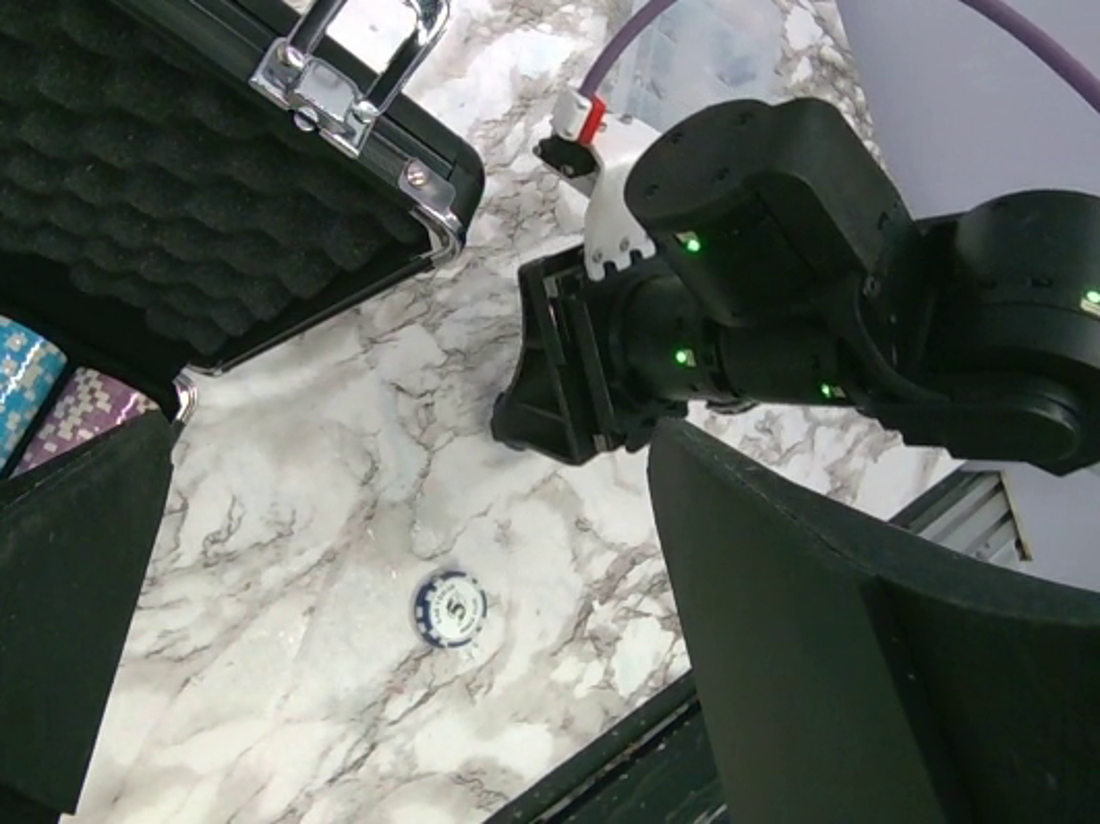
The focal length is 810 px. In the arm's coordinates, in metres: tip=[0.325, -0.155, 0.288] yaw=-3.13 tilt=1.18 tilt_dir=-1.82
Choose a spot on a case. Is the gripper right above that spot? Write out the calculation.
Case: pixel (52, 121)
Spot straight below the gripper: (122, 493)
Gap right in the picture ≈ -0.058 m
Gap up in the picture ≈ 0.100 m
Picture right, in the arm's axes = (cos(yaw), sin(yaw)) = (cos(-3.13), sin(-3.13)) = (-1.000, -0.012)
Picture up, in the arm's axes = (-sin(yaw), cos(yaw)) = (0.012, -1.000)
Move = gap right * picture right + gap up * picture up = -0.058 * (-1.000, -0.012) + 0.100 * (0.012, -1.000) = (0.059, -0.099) m
Target = tip + move = (0.325, -0.155) + (0.059, -0.099) = (0.384, -0.254) m
Length of the move = sqrt(0.059^2 + (-0.099)^2) = 0.115 m
Lined up (within 0.02 m)? 0.115 >= 0.02, so no
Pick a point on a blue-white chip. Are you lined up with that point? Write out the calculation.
Blue-white chip: pixel (452, 601)
Spot straight below the gripper: (122, 493)
Gap right in the picture ≈ 0.180 m
Gap up in the picture ≈ -0.055 m
Picture right, in the arm's axes = (cos(yaw), sin(yaw)) = (cos(-3.13), sin(-3.13)) = (-1.000, -0.012)
Picture up, in the arm's axes = (-sin(yaw), cos(yaw)) = (0.012, -1.000)
Move = gap right * picture right + gap up * picture up = 0.180 * (-1.000, -0.012) + (-0.055) * (0.012, -1.000) = (-0.181, 0.053) m
Target = tip + move = (0.325, -0.155) + (-0.181, 0.053) = (0.144, -0.102) m
Length of the move = sqrt((-0.181)^2 + 0.053^2) = 0.189 m
Lined up (within 0.02 m)? 0.189 >= 0.02, so no
